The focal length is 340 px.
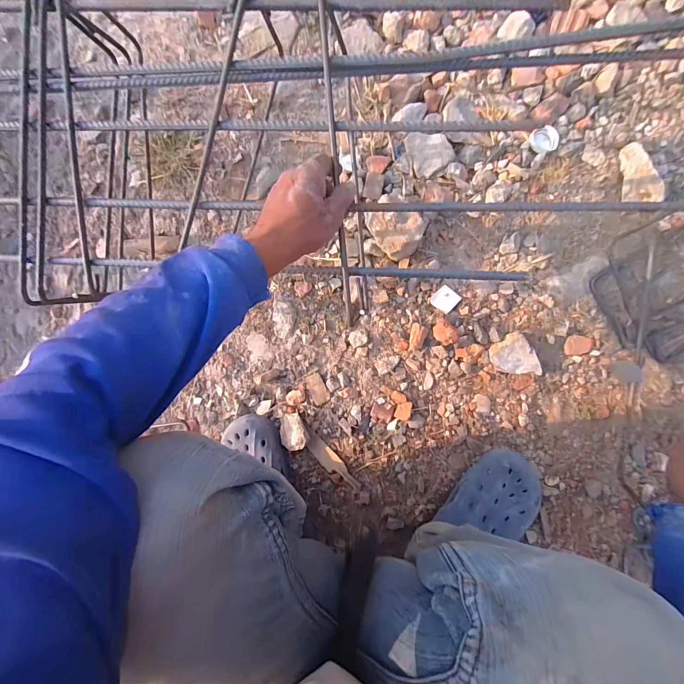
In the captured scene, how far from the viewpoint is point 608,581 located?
0.614 feet

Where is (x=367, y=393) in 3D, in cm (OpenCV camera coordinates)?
(4.2, 8.5, 56.2)

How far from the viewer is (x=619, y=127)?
0.499 meters

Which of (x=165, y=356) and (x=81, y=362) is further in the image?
(x=165, y=356)

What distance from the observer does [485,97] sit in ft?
1.683

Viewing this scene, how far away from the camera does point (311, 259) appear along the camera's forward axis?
563 millimetres

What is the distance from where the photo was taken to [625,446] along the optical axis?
20.17 inches

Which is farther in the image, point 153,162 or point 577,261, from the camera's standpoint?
point 153,162

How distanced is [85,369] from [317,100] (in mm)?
560

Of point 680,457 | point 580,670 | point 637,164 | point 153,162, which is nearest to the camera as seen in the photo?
point 580,670

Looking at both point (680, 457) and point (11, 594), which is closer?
point (11, 594)

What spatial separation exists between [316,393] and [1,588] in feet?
1.480

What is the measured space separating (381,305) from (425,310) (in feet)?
0.231

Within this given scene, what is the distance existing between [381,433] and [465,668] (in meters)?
0.376

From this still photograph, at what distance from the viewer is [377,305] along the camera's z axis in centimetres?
55.1

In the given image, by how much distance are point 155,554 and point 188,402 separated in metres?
0.472

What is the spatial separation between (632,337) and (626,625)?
18.12 inches

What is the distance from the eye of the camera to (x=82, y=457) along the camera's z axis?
0.165m

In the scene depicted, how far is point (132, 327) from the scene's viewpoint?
0.217 m

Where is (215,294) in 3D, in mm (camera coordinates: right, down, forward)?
(-96, -36, 257)

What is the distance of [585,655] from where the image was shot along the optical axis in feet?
0.499

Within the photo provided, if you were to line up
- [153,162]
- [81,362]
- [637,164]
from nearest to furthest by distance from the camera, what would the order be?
[81,362]
[637,164]
[153,162]

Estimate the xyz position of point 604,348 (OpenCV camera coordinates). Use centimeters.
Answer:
(39.7, 0.9, 51.2)
